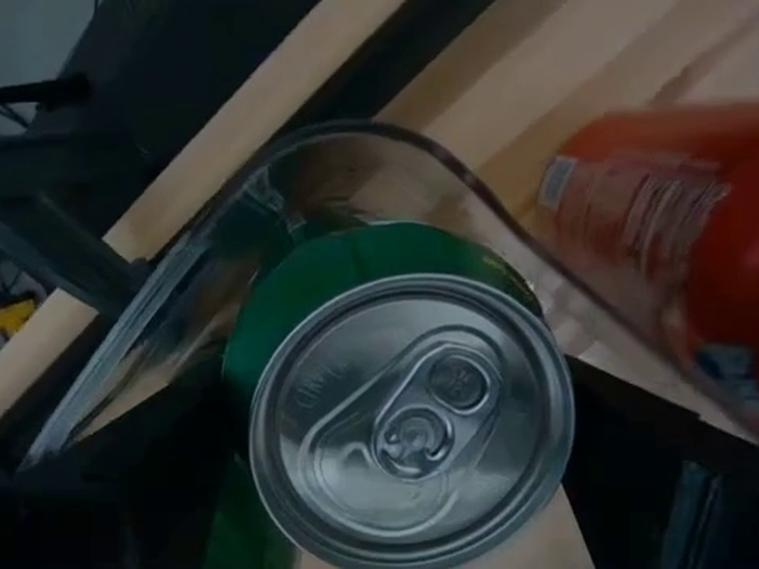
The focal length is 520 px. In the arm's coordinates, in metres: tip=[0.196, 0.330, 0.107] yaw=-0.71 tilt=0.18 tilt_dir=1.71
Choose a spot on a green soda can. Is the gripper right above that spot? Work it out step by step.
Green soda can: at (406, 419)
Spot straight below the gripper: (374, 382)
Error right in the picture ≈ 0.006 m
Error up in the picture ≈ 0.004 m
Picture right, in the arm's axes = (cos(yaw), sin(yaw)) = (cos(-0.71), sin(-0.71)) = (0.758, -0.652)
Picture up, in the arm's axes = (-sin(yaw), cos(yaw)) = (0.652, 0.758)
Move = error right × picture right + error up × picture up = 0.006 × (0.758, -0.652) + 0.004 × (0.652, 0.758) = (0.007, -0.001) m
Goal = tip + move = (0.196, 0.330) + (0.007, -0.001) = (0.203, 0.329) m
Length of the move = √(0.007² + (-0.001)²) = 0.007 m
Lined up (within 0.02 m)? 0.007 < 0.02, so yes
